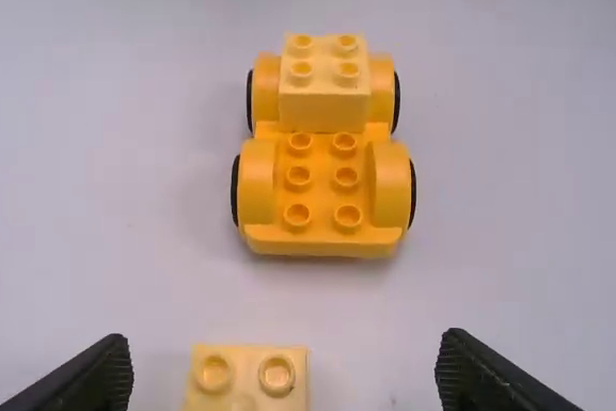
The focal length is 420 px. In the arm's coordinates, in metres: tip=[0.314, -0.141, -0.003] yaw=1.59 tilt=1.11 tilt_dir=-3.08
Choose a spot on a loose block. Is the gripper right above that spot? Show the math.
Loose block: pixel (243, 408)
Where the gripper would land: (290, 372)
Error right in the picture ≈ -0.012 m
Error up in the picture ≈ -0.008 m
Picture right, in the arm's axes = (cos(yaw), sin(yaw)) = (cos(1.59), sin(1.59)) = (-0.019, 1.000)
Picture up, in the arm's axes = (-sin(yaw), cos(yaw)) = (-1.000, -0.019)
Move = error right × picture right + error up × picture up = -0.012 × (-0.019, 1.000) + (-0.008) × (-1.000, -0.019) = (0.008, -0.012) m
Goal = tip + move = (0.314, -0.141) + (0.008, -0.012) = (0.322, -0.153) m
Distance to move = √(0.008² + (-0.012)²) = 0.014 m
Lined up (within 0.02 m)? 0.014 < 0.02, so yes
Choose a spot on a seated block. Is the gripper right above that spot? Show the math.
Seated block: pixel (325, 104)
Where the gripper would land: (290, 372)
Error right in the picture ≈ 0.015 m
Error up in the picture ≈ 0.087 m
Picture right, in the arm's axes = (cos(yaw), sin(yaw)) = (cos(1.59), sin(1.59)) = (-0.019, 1.000)
Picture up, in the arm's axes = (-sin(yaw), cos(yaw)) = (-1.000, -0.019)
Move = error right × picture right + error up × picture up = 0.015 × (-0.019, 1.000) + 0.087 × (-1.000, -0.019) = (-0.087, 0.013) m
Goal = tip + move = (0.314, -0.141) + (-0.087, 0.013) = (0.227, -0.128) m
Distance to move = √((-0.087)² + 0.013²) = 0.088 m
Lined up (within 0.02 m)? 0.088 ≥ 0.02, so no
